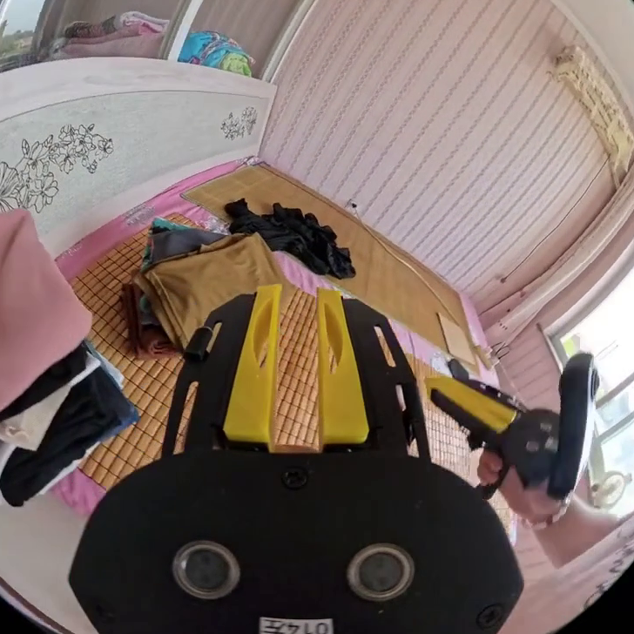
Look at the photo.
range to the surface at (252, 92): 98.4 cm
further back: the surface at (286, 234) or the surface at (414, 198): the surface at (414, 198)
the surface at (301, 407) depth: 68.1 cm
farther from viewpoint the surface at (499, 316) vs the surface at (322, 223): the surface at (499, 316)
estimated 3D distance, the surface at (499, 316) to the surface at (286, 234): 225.1 cm
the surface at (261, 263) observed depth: 59.5 cm
